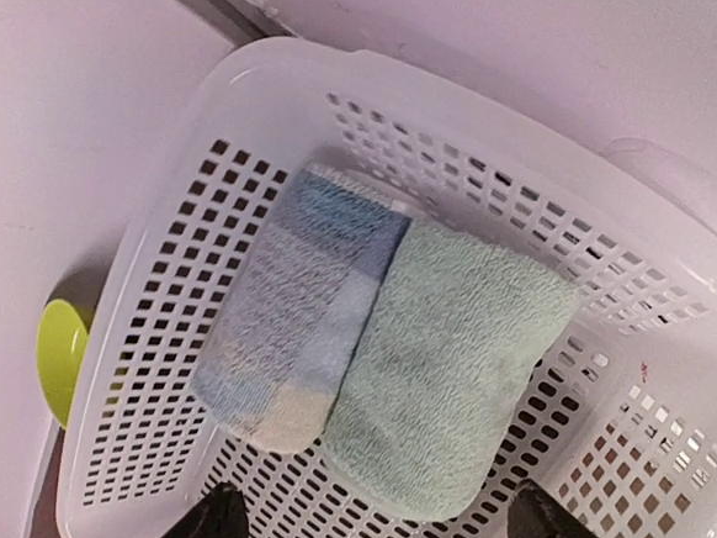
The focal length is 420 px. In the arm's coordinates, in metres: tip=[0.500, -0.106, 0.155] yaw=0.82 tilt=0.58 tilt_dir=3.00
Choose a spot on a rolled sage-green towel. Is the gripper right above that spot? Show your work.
Rolled sage-green towel: at (455, 384)
Going straight down, the gripper lands at: (440, 425)
Gap right in the image ≈ 0.006 m
Gap up in the image ≈ 0.018 m
Image right, in the arm's axes = (cos(yaw), sin(yaw)) = (cos(0.82), sin(0.82)) = (0.682, 0.731)
Image up, in the arm's axes = (-sin(yaw), cos(yaw)) = (-0.731, 0.682)
Move = gap right * image right + gap up * image up = 0.006 * (0.682, 0.731) + 0.018 * (-0.731, 0.682) = (-0.009, 0.017) m
New position = tip + move = (0.500, -0.106) + (-0.009, 0.017) = (0.491, -0.089) m
Length of the move = sqrt((-0.009)^2 + 0.017^2) = 0.019 m
Lined up (within 0.02 m)? 0.019 < 0.02, so yes
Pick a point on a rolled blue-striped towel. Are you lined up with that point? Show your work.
Rolled blue-striped towel: at (301, 310)
Going straight down, the gripper lands at: (440, 425)
Gap right in the image ≈ -0.063 m
Gap up in the image ≈ 0.048 m
Image right, in the arm's axes = (cos(yaw), sin(yaw)) = (cos(0.82), sin(0.82)) = (0.682, 0.731)
Image up, in the arm's axes = (-sin(yaw), cos(yaw)) = (-0.731, 0.682)
Move = gap right * image right + gap up * image up = -0.063 * (0.682, 0.731) + 0.048 * (-0.731, 0.682) = (-0.078, -0.013) m
New position = tip + move = (0.500, -0.106) + (-0.078, -0.013) = (0.422, -0.119) m
Length of the move = sqrt((-0.078)^2 + (-0.013)^2) = 0.079 m
Lined up (within 0.02 m)? 0.079 >= 0.02, so no
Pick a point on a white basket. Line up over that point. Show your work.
White basket: at (153, 359)
Going straight down, the gripper lands at: (440, 425)
Gap right in the image ≈ -0.149 m
Gap up in the image ≈ 0.022 m
Image right, in the arm's axes = (cos(yaw), sin(yaw)) = (cos(0.82), sin(0.82)) = (0.682, 0.731)
Image up, in the arm's axes = (-sin(yaw), cos(yaw)) = (-0.731, 0.682)
Move = gap right * image right + gap up * image up = -0.149 * (0.682, 0.731) + 0.022 * (-0.731, 0.682) = (-0.118, -0.094) m
New position = tip + move = (0.500, -0.106) + (-0.118, -0.094) = (0.382, -0.200) m
Length of the move = sqrt((-0.118)^2 + (-0.094)^2) = 0.151 m
Lined up before moving (within 0.02 m)? 0.151 >= 0.02, so no
